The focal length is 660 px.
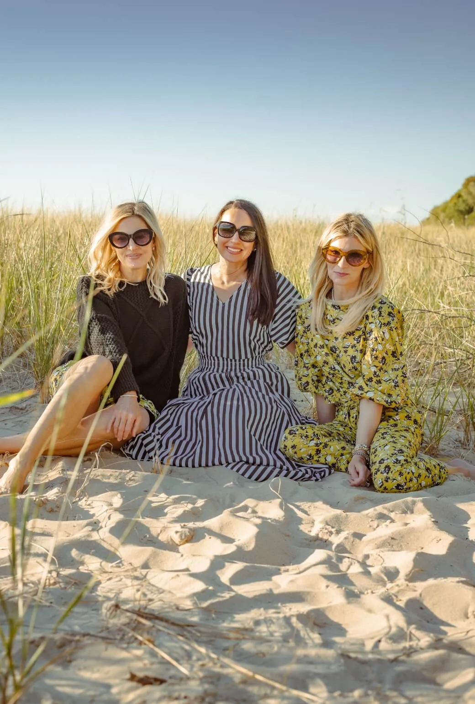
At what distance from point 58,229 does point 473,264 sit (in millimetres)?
3350

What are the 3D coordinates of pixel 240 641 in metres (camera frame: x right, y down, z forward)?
(0.01, 0.67, 1.53)

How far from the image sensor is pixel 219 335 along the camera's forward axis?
3.17 metres

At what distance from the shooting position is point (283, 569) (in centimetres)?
194

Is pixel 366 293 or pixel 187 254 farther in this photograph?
pixel 187 254

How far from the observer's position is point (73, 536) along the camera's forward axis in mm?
2057

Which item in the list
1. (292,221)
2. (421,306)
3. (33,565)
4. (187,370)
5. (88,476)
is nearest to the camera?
(33,565)

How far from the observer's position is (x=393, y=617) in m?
1.67

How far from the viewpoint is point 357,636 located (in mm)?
1592

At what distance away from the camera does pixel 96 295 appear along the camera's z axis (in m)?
3.04

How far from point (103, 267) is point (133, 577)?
1.68 meters

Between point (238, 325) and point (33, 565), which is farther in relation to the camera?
point (238, 325)

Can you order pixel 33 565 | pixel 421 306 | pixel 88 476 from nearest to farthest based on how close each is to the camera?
pixel 33 565
pixel 88 476
pixel 421 306

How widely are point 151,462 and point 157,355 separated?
0.54m

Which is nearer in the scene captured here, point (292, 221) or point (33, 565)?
point (33, 565)

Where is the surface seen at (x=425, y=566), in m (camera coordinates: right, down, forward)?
(0.56, 0.64, 1.97)

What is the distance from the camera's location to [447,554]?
6.75 ft

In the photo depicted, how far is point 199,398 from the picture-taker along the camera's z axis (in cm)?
313

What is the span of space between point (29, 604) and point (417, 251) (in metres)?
6.42

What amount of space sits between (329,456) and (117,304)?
1201 millimetres

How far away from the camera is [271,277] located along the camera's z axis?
3.17 metres

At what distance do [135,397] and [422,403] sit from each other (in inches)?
72.7

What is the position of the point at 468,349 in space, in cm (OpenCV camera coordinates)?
(145, -2, 416)
